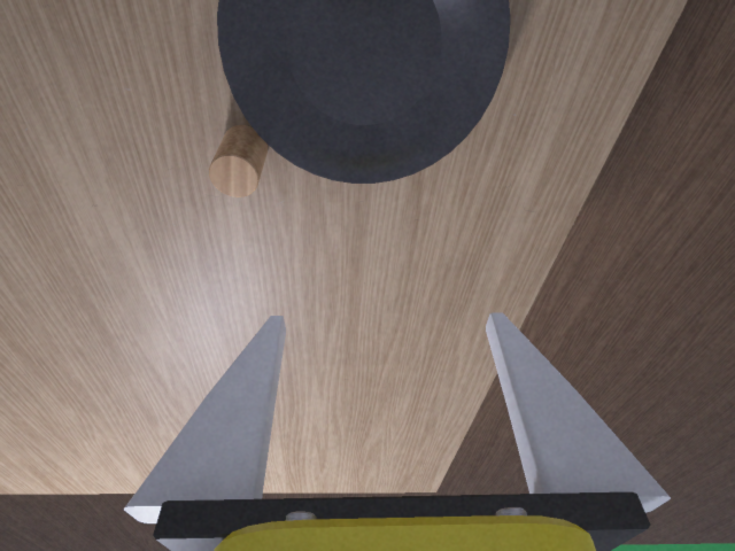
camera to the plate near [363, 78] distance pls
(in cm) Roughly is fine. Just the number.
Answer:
31
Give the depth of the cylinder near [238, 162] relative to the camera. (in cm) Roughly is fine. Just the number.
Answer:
30
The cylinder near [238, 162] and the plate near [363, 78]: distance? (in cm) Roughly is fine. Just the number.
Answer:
11
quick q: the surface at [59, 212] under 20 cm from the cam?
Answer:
No.
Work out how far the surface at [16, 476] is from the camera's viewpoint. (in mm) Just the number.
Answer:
779
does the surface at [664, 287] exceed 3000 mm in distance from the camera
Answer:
No.
